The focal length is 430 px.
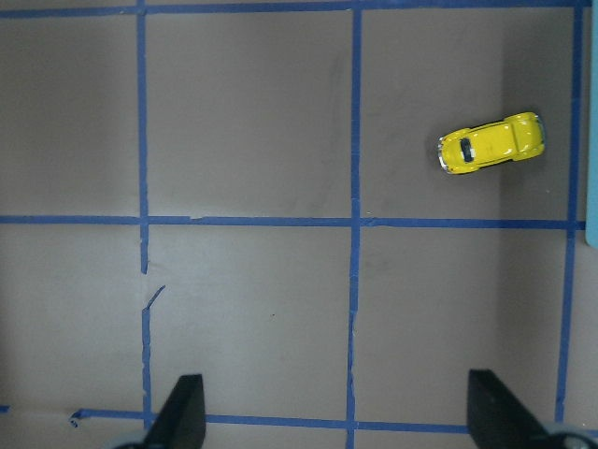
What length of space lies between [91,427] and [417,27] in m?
0.614

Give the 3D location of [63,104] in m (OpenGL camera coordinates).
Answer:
(-0.283, 0.137, -0.505)

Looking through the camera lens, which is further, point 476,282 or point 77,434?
point 77,434

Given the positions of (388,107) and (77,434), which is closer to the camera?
(388,107)

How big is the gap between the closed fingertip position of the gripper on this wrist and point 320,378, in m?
0.376

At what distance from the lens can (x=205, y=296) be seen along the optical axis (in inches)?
20.23

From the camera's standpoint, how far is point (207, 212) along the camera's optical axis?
0.506m

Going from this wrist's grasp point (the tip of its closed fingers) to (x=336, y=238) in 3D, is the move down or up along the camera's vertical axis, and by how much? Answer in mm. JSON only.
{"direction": "up", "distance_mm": 40}

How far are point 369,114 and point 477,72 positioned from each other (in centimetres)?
12.7

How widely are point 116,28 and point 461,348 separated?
0.542 meters

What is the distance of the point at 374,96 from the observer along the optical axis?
48.4 centimetres

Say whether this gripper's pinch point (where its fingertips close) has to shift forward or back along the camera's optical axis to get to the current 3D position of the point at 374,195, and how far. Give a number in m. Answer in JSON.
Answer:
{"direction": "forward", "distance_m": 0.334}

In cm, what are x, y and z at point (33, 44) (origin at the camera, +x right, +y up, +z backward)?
(-31.7, 20.7, -50.1)

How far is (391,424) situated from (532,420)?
17.47 inches

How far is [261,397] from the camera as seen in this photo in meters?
0.519

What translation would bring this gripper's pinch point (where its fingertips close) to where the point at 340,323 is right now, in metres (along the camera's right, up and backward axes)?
(0.031, -0.059, -0.347)

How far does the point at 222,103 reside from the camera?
0.494 meters

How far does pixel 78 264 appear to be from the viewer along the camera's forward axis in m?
0.520

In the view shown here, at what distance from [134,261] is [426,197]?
1.151ft

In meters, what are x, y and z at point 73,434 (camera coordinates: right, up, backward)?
(-0.290, -0.267, -0.538)

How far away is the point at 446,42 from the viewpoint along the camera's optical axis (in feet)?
1.561

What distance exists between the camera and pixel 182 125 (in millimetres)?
499

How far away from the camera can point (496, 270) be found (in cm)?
49.2

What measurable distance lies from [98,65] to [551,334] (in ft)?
1.993
